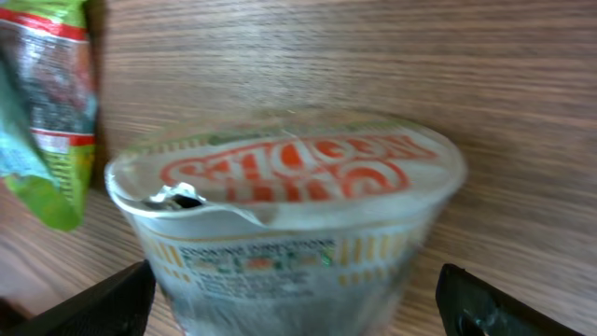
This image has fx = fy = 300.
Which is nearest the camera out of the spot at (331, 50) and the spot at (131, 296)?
spot at (131, 296)
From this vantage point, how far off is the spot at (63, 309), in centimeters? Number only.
6
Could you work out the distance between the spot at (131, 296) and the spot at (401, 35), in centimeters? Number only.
12
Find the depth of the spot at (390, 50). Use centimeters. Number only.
12
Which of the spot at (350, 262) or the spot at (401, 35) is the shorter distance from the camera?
spot at (350, 262)
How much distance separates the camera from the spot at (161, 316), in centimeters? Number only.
24
